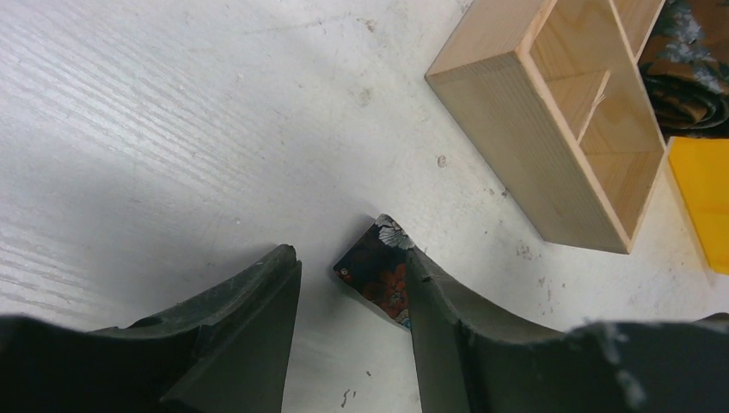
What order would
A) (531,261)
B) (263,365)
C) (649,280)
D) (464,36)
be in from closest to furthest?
(263,365), (464,36), (531,261), (649,280)

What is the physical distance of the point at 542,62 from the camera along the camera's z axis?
9.21 inches

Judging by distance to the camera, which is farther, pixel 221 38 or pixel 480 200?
pixel 480 200

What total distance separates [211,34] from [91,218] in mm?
75

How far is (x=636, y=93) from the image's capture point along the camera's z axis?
21.9 cm

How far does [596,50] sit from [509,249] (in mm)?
127

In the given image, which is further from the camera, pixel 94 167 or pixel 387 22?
pixel 387 22

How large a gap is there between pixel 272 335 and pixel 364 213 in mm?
82

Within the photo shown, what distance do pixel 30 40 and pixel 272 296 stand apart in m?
0.102

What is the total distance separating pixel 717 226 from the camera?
43.0 cm

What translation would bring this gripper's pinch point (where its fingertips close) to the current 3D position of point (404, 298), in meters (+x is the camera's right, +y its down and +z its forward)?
(0.024, 0.023, 0.021)

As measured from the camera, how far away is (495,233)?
23.5 centimetres

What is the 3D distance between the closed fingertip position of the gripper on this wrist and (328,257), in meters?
0.022

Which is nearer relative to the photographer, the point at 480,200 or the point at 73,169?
the point at 73,169

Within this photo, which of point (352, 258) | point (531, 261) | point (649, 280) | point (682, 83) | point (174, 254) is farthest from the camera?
point (649, 280)

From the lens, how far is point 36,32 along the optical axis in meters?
0.107

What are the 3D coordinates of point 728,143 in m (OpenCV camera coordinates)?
(0.324, -0.060, 0.326)

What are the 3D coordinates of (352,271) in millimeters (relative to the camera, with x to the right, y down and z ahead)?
(-5, 27, 165)

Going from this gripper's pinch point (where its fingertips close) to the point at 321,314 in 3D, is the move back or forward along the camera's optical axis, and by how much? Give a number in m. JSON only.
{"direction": "forward", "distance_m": 0.019}

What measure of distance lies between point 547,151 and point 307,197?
12.3 cm

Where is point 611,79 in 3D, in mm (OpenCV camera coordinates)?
(149, -79, 220)

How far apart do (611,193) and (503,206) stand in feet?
0.265

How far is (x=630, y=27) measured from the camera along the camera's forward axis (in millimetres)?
222

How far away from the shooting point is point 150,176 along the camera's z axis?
0.126 meters

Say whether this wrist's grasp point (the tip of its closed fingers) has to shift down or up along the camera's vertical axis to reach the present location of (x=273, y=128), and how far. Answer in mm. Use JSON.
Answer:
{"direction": "up", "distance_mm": 50}

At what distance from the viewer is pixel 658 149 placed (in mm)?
243

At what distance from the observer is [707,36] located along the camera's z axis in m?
0.213
